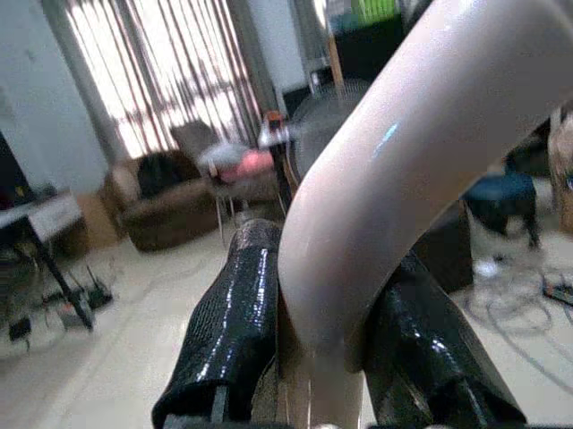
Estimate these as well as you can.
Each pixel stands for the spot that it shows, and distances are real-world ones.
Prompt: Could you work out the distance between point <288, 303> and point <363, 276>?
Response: 1.5 cm.

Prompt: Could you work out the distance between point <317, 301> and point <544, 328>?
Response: 121.6 cm.

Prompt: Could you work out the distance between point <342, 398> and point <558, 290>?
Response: 129.8 cm.

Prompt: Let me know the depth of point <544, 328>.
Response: 100.2 cm.

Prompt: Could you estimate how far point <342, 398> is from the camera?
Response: 7.9 cm.

